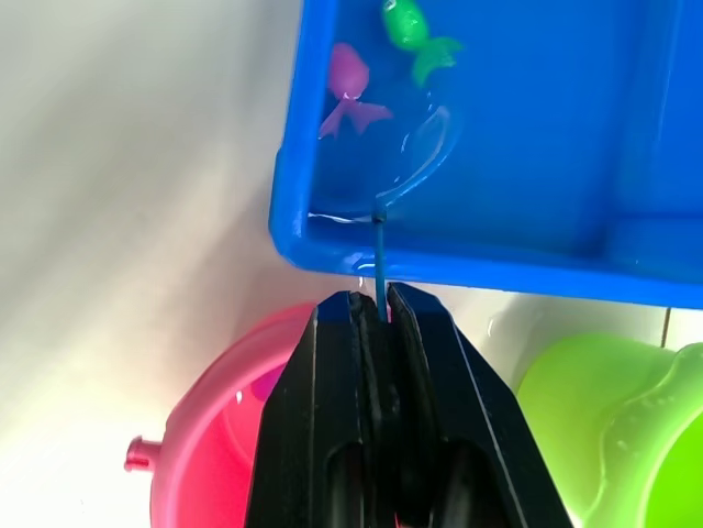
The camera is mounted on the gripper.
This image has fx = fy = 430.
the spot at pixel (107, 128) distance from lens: 0.17 m
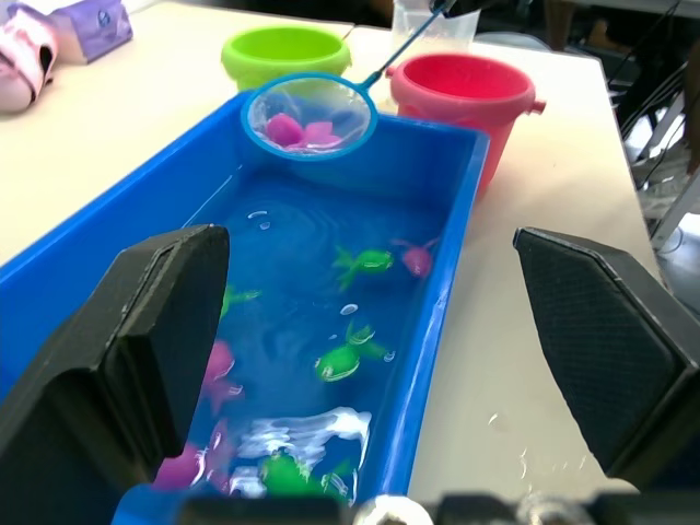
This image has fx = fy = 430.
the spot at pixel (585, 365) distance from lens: 0.07 m
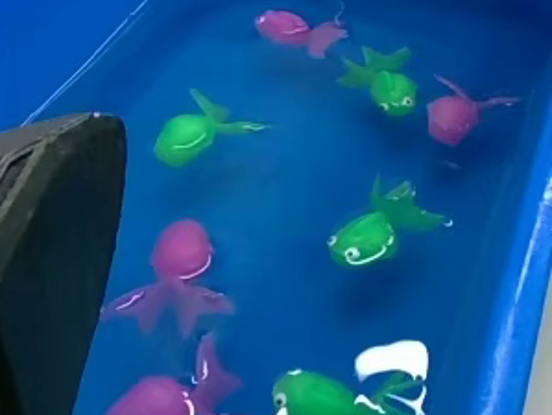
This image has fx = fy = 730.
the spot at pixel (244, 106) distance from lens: 0.28 m
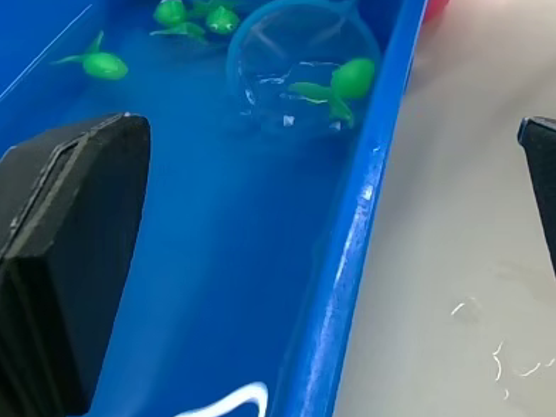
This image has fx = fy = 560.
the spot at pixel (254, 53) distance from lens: 0.27 m
